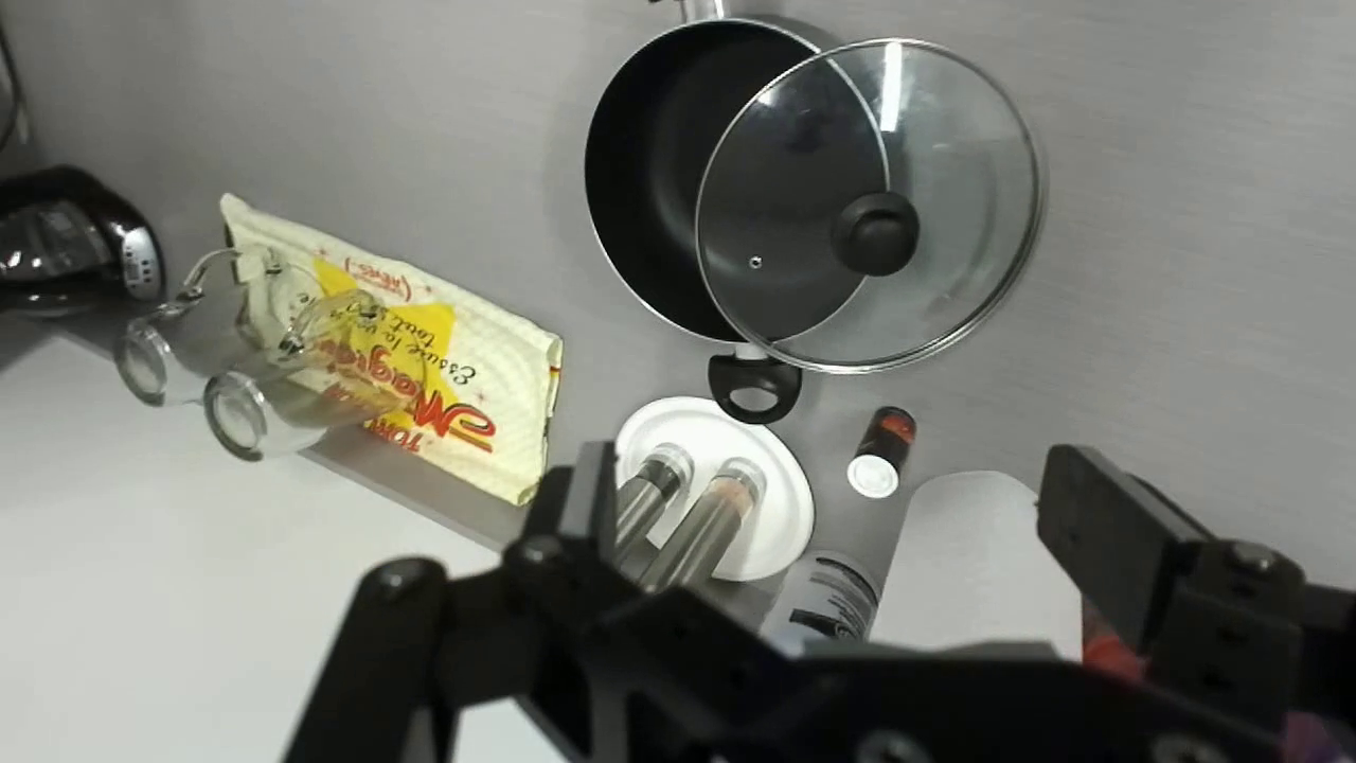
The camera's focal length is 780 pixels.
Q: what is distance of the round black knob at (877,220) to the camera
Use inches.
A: Roughly 20.2 in from the viewpoint.
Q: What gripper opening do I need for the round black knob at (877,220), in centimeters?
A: Best guess: 5.7 cm.
